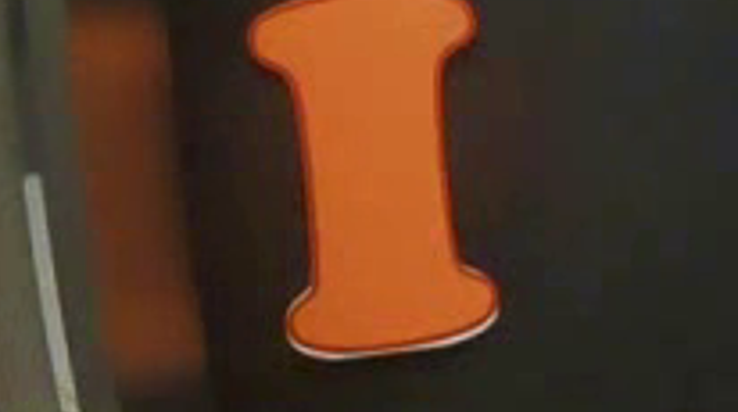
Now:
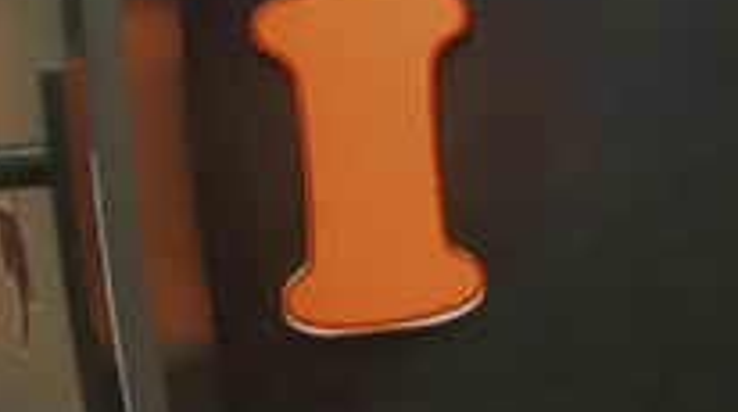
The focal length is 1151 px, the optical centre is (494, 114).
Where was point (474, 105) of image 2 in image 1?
[483, 117]
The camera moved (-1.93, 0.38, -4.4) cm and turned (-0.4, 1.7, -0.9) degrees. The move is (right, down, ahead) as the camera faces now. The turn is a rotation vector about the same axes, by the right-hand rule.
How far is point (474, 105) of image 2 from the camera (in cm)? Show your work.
In image 1: (483, 117)
Lens distortion: small
Without the rotation = (483, 117) rotated by (0.4, -1.7, 0.9) degrees = (449, 109)
Parallax in x = 449 - 474 = -25 px
Pixels from centre = 449 - 494 = -45 px
Depth = (focal length × move right - pixels from centre × move ahead) / parallax = (1151 × (-1.93) - (-45) × (-4.4)) / (-25) = (-2221.43 - 198) / (-25) = -2419.43 / (-25) = 96.8 cm
